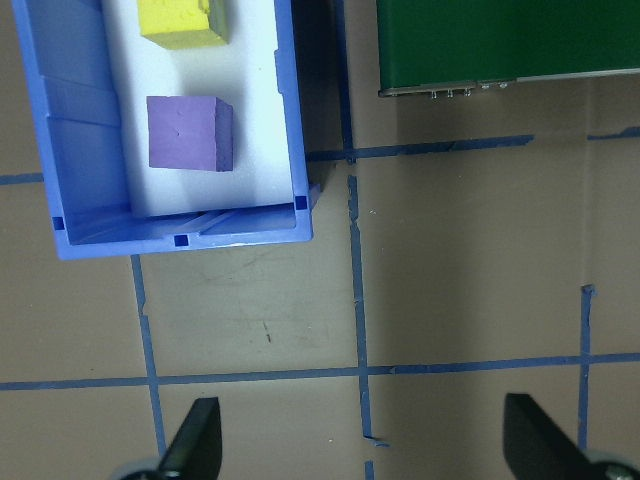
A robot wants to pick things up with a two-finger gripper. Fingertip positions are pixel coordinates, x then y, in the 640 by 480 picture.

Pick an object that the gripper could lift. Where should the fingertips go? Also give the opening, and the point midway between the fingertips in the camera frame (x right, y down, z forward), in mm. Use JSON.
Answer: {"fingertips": [[162, 170], [227, 96]], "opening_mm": 90, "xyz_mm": [-117, -96, 417]}

